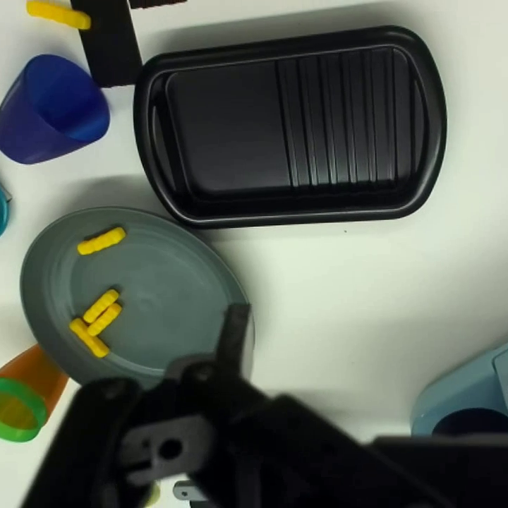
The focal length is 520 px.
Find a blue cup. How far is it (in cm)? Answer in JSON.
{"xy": [34, 118], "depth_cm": 40.5}
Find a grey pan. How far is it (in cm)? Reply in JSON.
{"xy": [172, 279], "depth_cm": 54.3}
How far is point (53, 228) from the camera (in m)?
0.505
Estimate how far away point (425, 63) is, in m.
0.387
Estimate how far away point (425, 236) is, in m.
0.485
